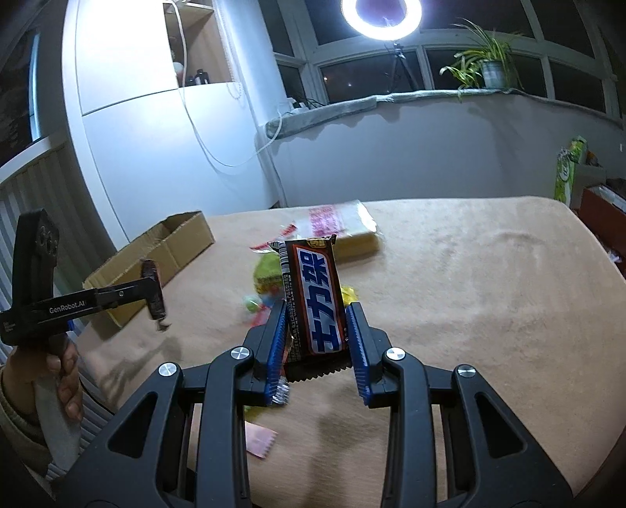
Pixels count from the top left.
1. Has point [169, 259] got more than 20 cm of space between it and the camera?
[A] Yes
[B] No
A
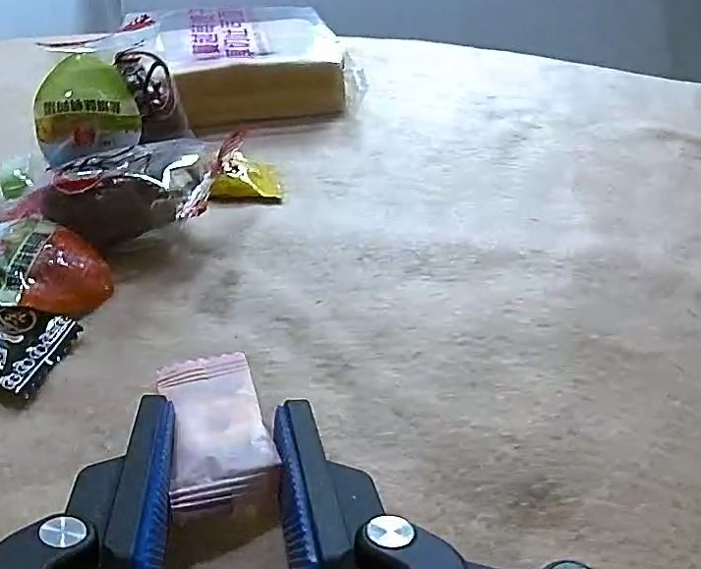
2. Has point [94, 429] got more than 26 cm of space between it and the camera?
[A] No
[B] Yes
A
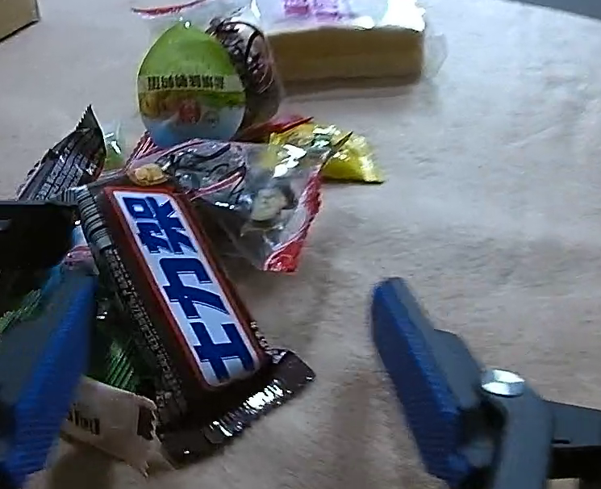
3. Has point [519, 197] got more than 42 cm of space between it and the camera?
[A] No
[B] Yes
A
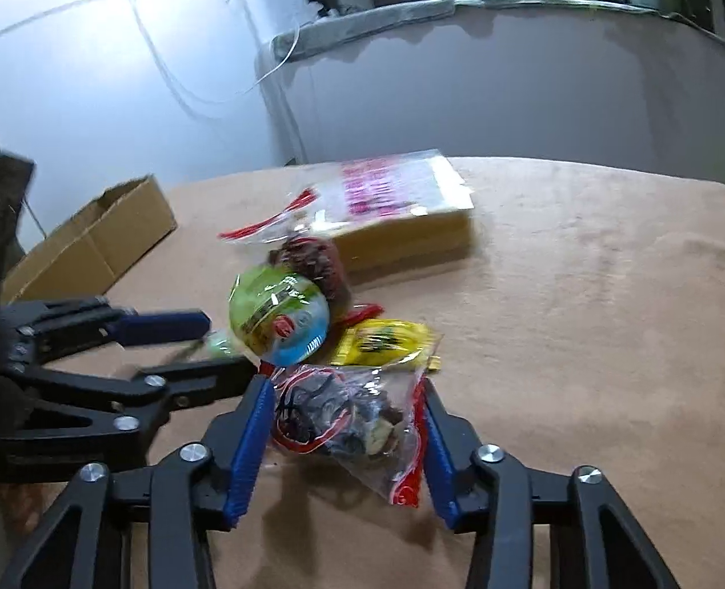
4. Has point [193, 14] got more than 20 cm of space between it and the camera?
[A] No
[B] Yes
B
